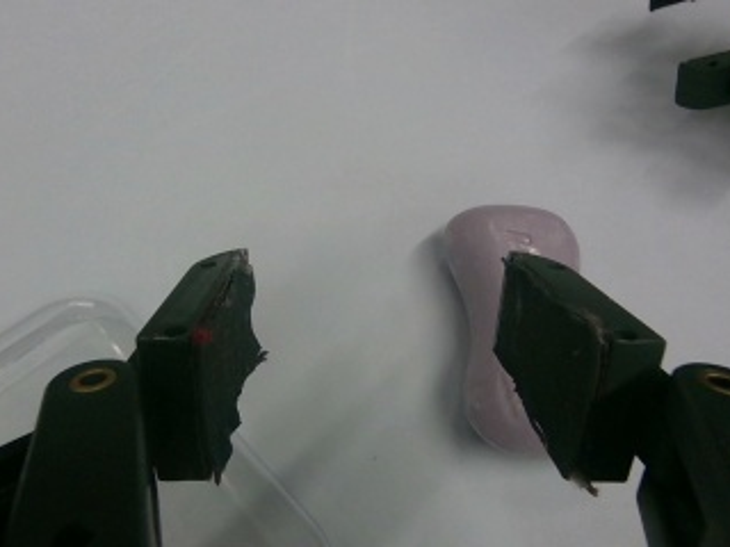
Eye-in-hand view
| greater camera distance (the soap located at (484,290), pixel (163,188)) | Pixel (163,188). |
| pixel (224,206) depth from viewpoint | 21 centimeters. |
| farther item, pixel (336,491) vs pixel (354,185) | Pixel (354,185). |
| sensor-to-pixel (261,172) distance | 22 centimeters. |
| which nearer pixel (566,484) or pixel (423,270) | Pixel (566,484). |
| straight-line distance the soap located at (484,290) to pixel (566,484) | 7 centimeters. |
